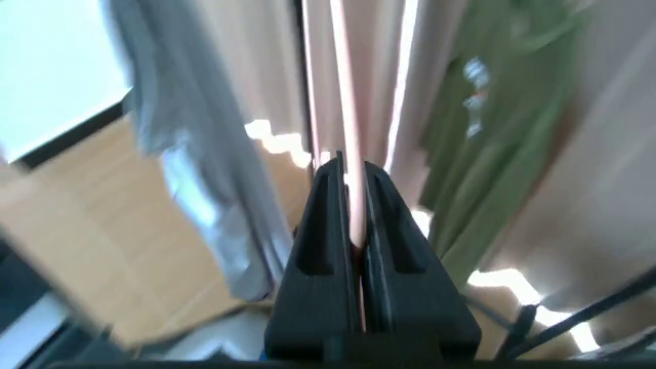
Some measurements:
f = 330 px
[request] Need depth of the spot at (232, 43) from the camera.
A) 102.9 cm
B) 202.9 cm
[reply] A) 102.9 cm
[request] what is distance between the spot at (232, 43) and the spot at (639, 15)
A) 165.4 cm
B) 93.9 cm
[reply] B) 93.9 cm
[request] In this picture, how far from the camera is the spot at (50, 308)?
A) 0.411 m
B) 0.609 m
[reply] A) 0.411 m
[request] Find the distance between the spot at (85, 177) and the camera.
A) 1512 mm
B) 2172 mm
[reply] A) 1512 mm
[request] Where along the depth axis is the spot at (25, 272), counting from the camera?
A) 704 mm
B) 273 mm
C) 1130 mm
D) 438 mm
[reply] D) 438 mm
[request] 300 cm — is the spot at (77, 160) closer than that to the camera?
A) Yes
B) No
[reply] A) Yes
